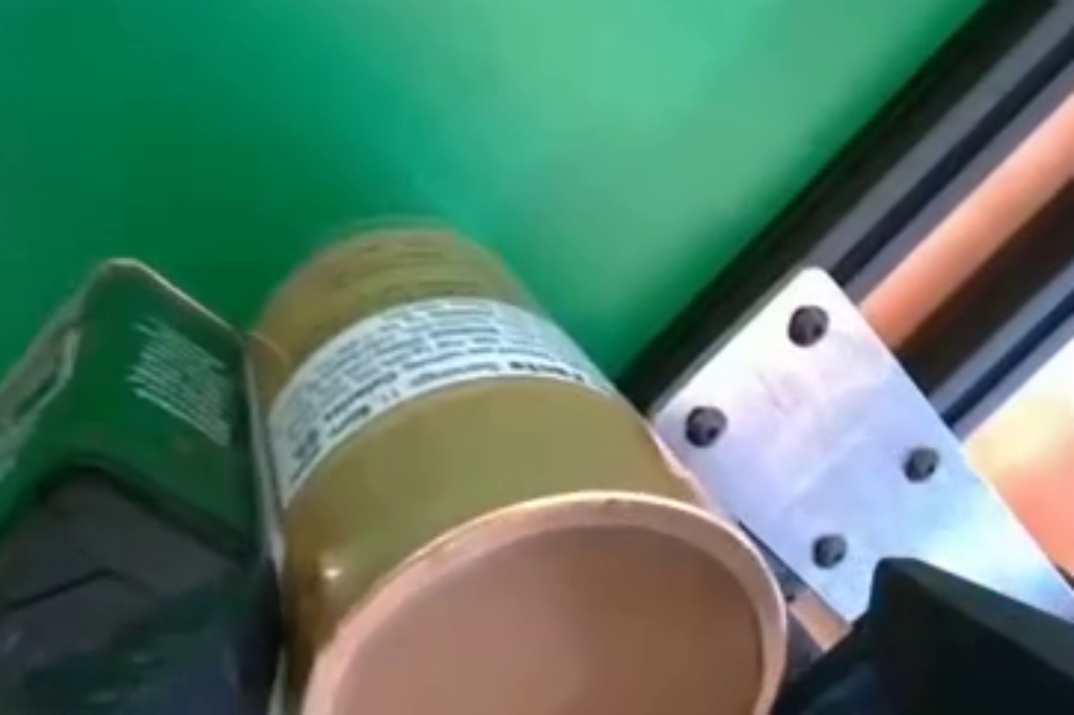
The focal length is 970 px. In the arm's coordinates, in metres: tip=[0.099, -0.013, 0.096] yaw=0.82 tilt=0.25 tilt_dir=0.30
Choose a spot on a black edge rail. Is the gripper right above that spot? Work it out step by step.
Black edge rail: at (855, 235)
Spot straight below the gripper: (435, 292)
Gap right in the picture ≈ 0.089 m
Gap up in the picture ≈ 0.010 m
Picture right, in the arm's axes = (cos(yaw), sin(yaw)) = (cos(0.82), sin(0.82)) = (0.682, 0.731)
Picture up, in the arm's axes = (-sin(yaw), cos(yaw)) = (-0.731, 0.682)
Move = gap right × picture right + gap up × picture up = 0.089 × (0.682, 0.731) + 0.010 × (-0.731, 0.682) = (0.053, 0.072) m
New position = tip + move = (0.099, -0.013) + (0.053, 0.072) = (0.152, 0.059) m
Length of the move = √(0.053² + 0.072²) = 0.089 m
Lined up (within 0.02 m)? 0.089 ≥ 0.02, so no
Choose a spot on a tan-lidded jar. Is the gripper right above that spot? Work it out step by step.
Tan-lidded jar: at (517, 683)
Spot straight below the gripper: (435, 292)
Gap right in the picture ≈ -0.009 m (as if seen from straight overhead; perspective puts the point's pixel right of the landing spot)
Gap up in the picture ≈ -0.005 m
Picture right, in the arm's axes = (cos(yaw), sin(yaw)) = (cos(0.82), sin(0.82)) = (0.682, 0.731)
Picture up, in the arm's axes = (-sin(yaw), cos(yaw)) = (-0.731, 0.682)
Move = gap right × picture right + gap up × picture up = -0.009 × (0.682, 0.731) + (-0.005) × (-0.731, 0.682) = (-0.002, -0.010) m
New position = tip + move = (0.099, -0.013) + (-0.002, -0.010) = (0.097, -0.023) m
Length of the move = √((-0.002)² + (-0.010)²) = 0.010 m
Lined up (within 0.02 m)? 0.010 < 0.02, so yes
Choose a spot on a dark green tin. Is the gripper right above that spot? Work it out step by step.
Dark green tin: at (75, 488)
Spot straight below the gripper: (435, 292)
Gap right in the picture ≈ -0.057 m
Gap up in the picture ≈ 0.008 m (as if seen from straight overhead; perspective puts the point's pixel below the landing spot)
Picture right, in the arm's axes = (cos(yaw), sin(yaw)) = (cos(0.82), sin(0.82)) = (0.682, 0.731)
Picture up, in the arm's axes = (-sin(yaw), cos(yaw)) = (-0.731, 0.682)
Move = gap right × picture right + gap up × picture up = -0.057 × (0.682, 0.731) + 0.008 × (-0.731, 0.682) = (-0.045, -0.036) m
New position = tip + move = (0.099, -0.013) + (-0.045, -0.036) = (0.054, -0.049) m
Length of the move = √((-0.045)² + (-0.036)²) = 0.058 m
Lined up (within 0.02 m)? 0.058 ≥ 0.02, so no
